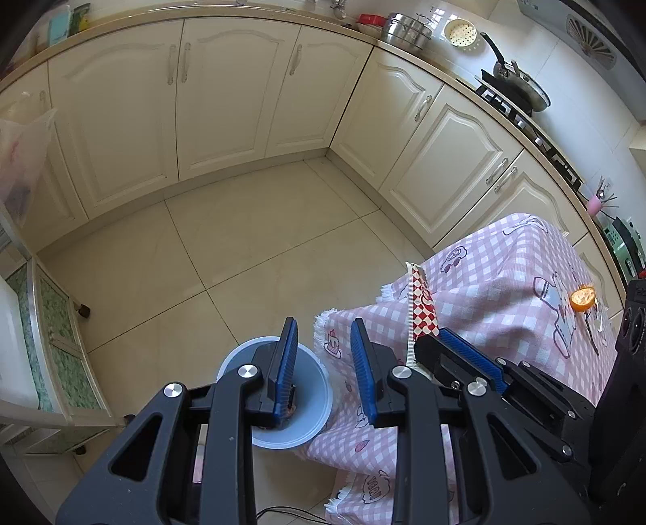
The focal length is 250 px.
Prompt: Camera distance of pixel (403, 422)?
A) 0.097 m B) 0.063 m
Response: B)

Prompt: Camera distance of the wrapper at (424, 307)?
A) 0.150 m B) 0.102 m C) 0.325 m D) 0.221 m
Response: A)

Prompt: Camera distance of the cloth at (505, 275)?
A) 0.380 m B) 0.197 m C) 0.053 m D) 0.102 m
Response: B)

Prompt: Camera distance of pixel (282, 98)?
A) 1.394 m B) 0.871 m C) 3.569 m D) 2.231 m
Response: B)

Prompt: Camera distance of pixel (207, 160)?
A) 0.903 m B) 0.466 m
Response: A)

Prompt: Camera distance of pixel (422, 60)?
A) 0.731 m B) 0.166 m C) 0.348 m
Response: A)

